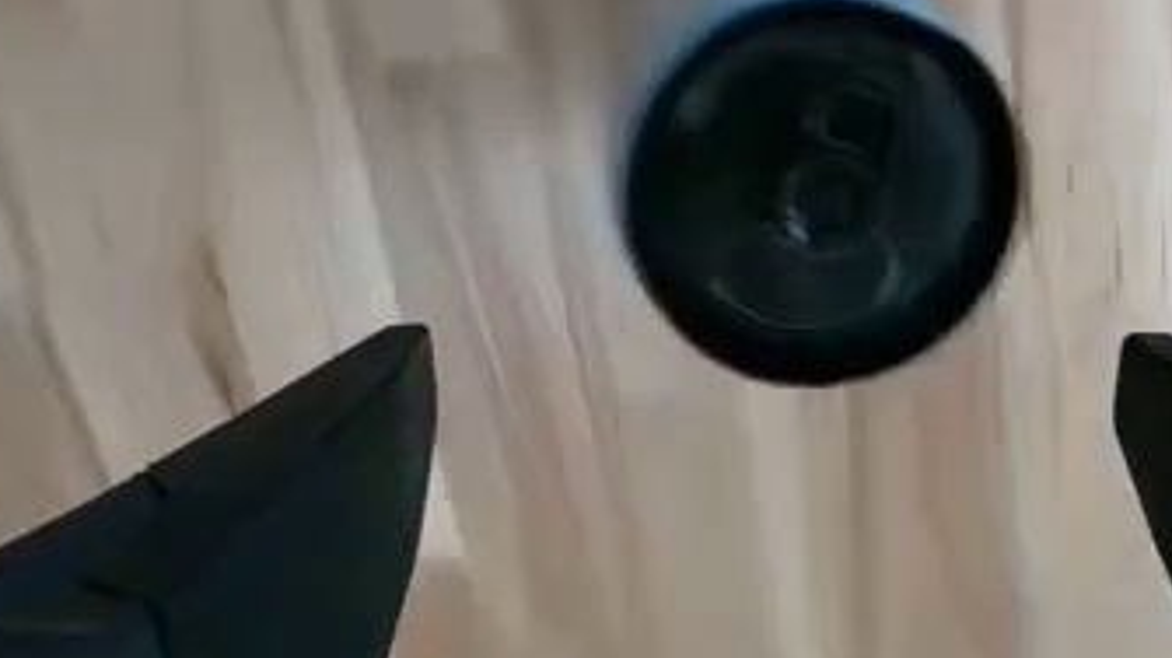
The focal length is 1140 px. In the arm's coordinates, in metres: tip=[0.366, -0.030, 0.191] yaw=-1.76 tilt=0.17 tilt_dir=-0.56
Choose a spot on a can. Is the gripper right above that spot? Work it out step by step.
Can: pixel (820, 180)
Where the gripper would land: (756, 253)
Offset right in the picture ≈ 0.008 m
Offset up in the picture ≈ 0.010 m
Picture right, in the arm's axes = (cos(yaw), sin(yaw)) = (cos(-1.76), sin(-1.76)) = (-0.188, -0.982)
Picture up, in the arm's axes = (-sin(yaw), cos(yaw)) = (0.982, -0.188)
Move = offset right * picture right + offset up * picture up = 0.008 * (-0.188, -0.982) + 0.010 * (0.982, -0.188) = (0.008, -0.010) m
Goal = tip + move = (0.366, -0.030) + (0.008, -0.010) = (0.374, -0.040) m
Length of the move = sqrt(0.008^2 + (-0.010)^2) = 0.013 m
Lined up (within 0.02 m)? 0.013 < 0.02, so yes
